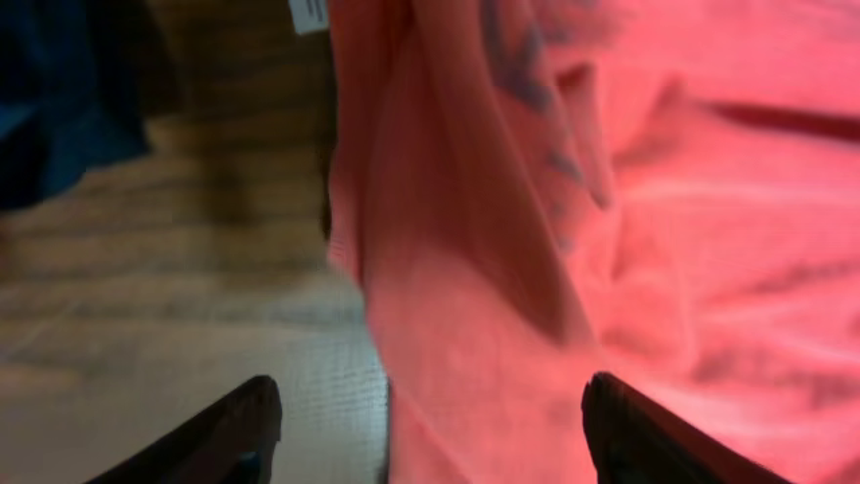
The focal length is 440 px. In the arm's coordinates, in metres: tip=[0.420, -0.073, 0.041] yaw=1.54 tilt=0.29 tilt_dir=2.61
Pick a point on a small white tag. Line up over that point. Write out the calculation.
Small white tag: at (305, 24)
Spot straight below the gripper: (413, 328)
Offset right in the image ≈ -0.029 m
Offset up in the image ≈ 0.086 m
Image right, in the arm's axes = (cos(yaw), sin(yaw)) = (cos(1.54), sin(1.54)) = (0.031, 1.000)
Image up, in the arm's axes = (-sin(yaw), cos(yaw)) = (-1.000, 0.031)
Move = offset right · image right + offset up · image up = -0.029 · (0.031, 1.000) + 0.086 · (-1.000, 0.031) = (-0.087, -0.026) m
Target = tip + move = (0.420, -0.073) + (-0.087, -0.026) = (0.333, -0.099) m
Length of the move = √((-0.087)² + (-0.026)²) = 0.091 m
Lined up before the move (within 0.02 m)? 0.091 ≥ 0.02, so no
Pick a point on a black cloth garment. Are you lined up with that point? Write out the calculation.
Black cloth garment: at (70, 118)
Spot straight below the gripper: (413, 328)
Offset right in the image ≈ -0.073 m
Offset up in the image ≈ 0.059 m
Image right, in the arm's axes = (cos(yaw), sin(yaw)) = (cos(1.54), sin(1.54)) = (0.031, 1.000)
Image up, in the arm's axes = (-sin(yaw), cos(yaw)) = (-1.000, 0.031)
Move = offset right · image right + offset up · image up = -0.073 · (0.031, 1.000) + 0.059 · (-1.000, 0.031) = (-0.061, -0.071) m
Target = tip + move = (0.420, -0.073) + (-0.061, -0.071) = (0.359, -0.144) m
Length of the move = √((-0.061)² + (-0.071)²) = 0.094 m
Lined up (within 0.02 m)? 0.094 ≥ 0.02, so no
